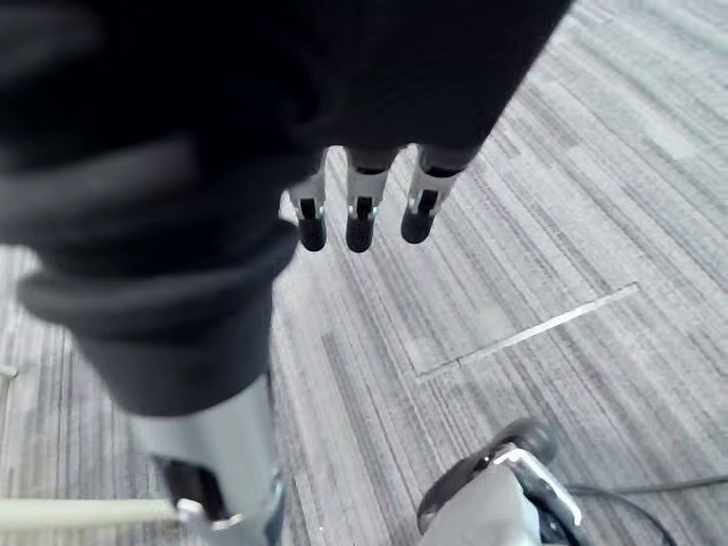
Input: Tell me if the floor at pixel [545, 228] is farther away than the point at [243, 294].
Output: Yes
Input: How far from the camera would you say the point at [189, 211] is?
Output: 4.9 cm
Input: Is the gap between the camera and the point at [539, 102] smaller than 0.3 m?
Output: No
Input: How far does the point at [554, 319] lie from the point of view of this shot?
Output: 45.5 cm
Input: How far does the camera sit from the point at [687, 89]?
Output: 53.0 cm
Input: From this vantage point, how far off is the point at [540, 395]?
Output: 42.4 cm
